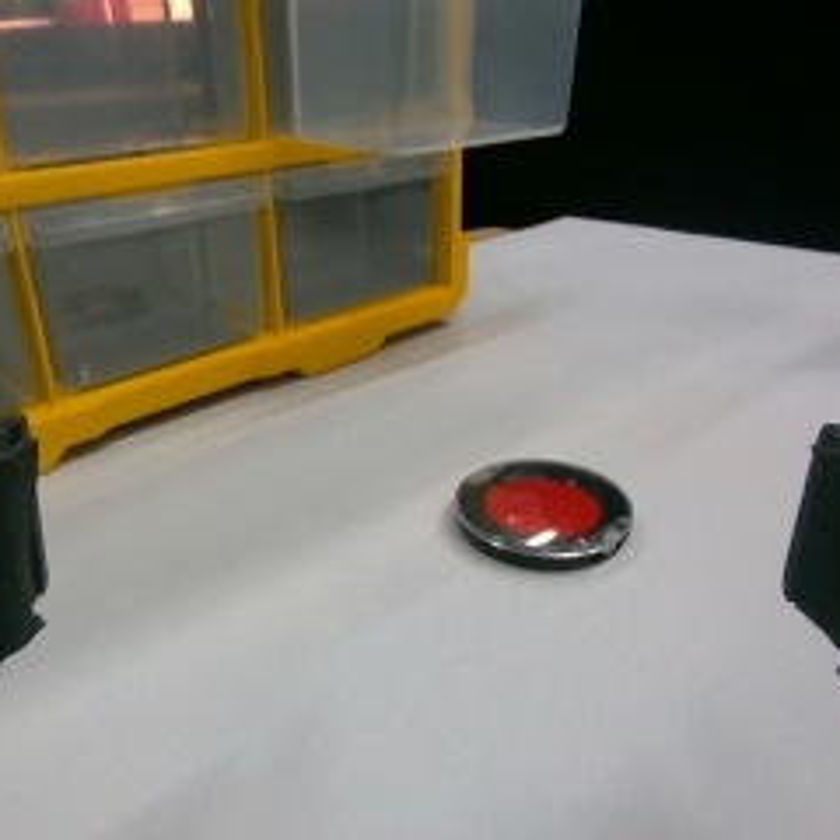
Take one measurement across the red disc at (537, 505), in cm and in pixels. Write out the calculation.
Real size ≈ 4.0 cm
Edges: (484, 501), (599, 511)
Size in pixels = √((599 - 484)² + (511 - 501)²) = 115 px
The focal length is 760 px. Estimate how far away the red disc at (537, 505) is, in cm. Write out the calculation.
Distance = focal length × real size / size in pixels = 760 × 4.0 / 115 = 26.4 cm
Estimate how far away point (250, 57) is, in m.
0.34
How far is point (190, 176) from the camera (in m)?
0.34
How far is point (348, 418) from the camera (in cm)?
36.1
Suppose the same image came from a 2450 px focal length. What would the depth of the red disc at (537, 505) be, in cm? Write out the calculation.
Distance = focal length × real size / size in pixels = 2450 × 4.0 / 115 = 85.2 cm
